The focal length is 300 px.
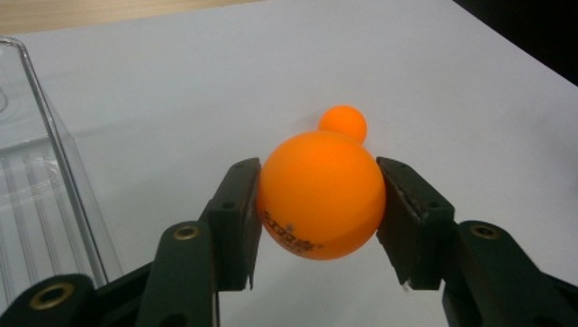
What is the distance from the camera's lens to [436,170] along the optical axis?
0.269m

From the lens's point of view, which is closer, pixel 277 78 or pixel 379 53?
pixel 277 78

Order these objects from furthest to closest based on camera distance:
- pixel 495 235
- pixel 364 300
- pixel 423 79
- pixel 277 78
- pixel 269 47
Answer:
pixel 423 79
pixel 269 47
pixel 277 78
pixel 364 300
pixel 495 235

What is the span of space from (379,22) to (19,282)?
0.438 metres

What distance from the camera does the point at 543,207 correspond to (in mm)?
276

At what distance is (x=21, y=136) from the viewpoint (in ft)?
0.643

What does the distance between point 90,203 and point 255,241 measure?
0.151 m

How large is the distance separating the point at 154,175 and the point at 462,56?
1.358ft

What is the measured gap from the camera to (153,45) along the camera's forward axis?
271 millimetres

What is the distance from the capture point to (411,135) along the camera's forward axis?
0.288 meters

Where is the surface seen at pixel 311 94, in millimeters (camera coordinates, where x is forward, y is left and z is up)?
(287, -21, 67)

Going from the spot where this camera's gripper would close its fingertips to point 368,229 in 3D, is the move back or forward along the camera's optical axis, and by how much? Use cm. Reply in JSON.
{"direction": "back", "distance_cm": 4.0}

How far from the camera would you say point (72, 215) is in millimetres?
178

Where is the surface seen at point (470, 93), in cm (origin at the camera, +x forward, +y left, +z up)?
(35.5, -22.0, 8.5)

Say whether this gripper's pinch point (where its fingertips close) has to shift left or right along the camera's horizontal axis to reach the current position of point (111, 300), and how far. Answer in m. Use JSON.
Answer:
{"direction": "left", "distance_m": 0.046}

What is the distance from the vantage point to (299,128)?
0.259 metres

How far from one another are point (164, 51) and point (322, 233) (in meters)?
0.266

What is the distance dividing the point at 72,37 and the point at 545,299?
0.334m

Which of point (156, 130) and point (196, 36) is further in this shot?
point (196, 36)

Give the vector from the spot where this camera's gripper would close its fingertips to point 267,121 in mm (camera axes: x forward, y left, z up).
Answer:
(142, 28, 43)

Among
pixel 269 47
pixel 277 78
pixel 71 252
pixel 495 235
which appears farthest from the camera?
pixel 269 47

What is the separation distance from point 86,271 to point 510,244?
0.194 metres

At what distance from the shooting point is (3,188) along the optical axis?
177mm

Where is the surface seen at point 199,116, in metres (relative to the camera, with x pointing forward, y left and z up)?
(0.241, 0.073, 0.038)

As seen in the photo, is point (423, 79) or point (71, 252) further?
point (423, 79)

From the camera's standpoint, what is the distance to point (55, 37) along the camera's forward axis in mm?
249

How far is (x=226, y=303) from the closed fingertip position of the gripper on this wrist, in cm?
10.4
